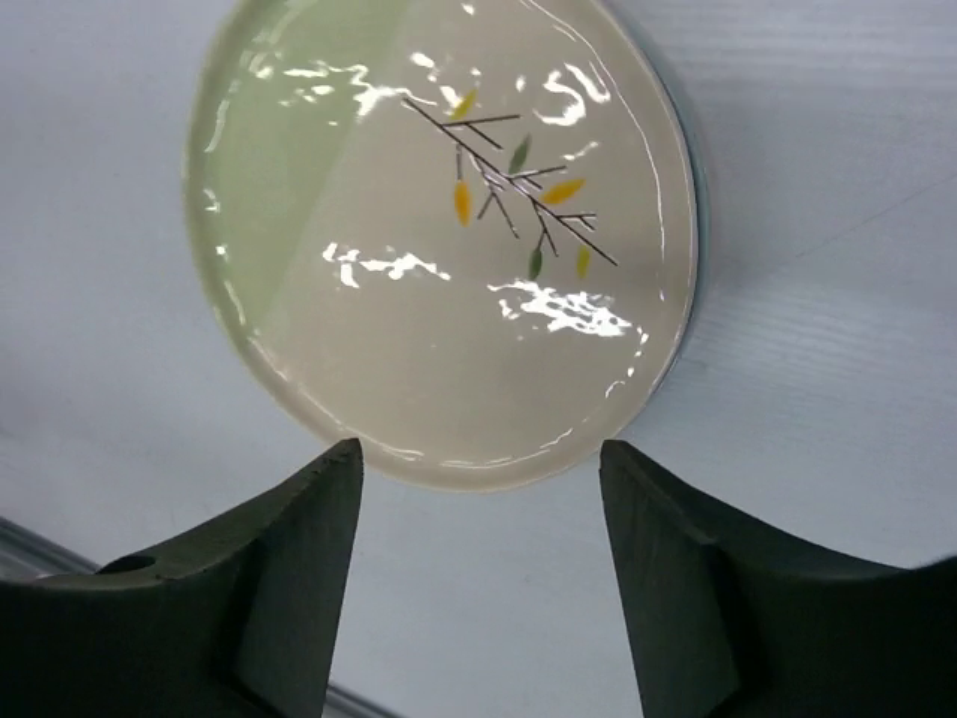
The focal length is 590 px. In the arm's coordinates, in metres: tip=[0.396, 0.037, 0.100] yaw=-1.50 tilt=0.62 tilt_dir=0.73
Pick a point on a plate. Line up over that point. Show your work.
Plate: pixel (449, 240)
Where the gripper would land: (573, 345)
Error right in the image ≈ -0.051 m
Error up in the image ≈ 0.038 m
Image right, in the arm's axes = (cos(yaw), sin(yaw)) = (cos(-1.50), sin(-1.50)) = (0.071, -0.997)
Image up, in the arm's axes = (-sin(yaw), cos(yaw)) = (0.997, 0.071)
Move = error right × image right + error up × image up = -0.051 × (0.071, -0.997) + 0.038 × (0.997, 0.071) = (0.034, 0.054) m
New position = tip + move = (0.396, 0.037) + (0.034, 0.054) = (0.430, 0.091) m
Length of the move = √(0.034² + 0.054²) = 0.064 m
Lined up to begin with (within 0.02 m)? 0.064 ≥ 0.02, so no
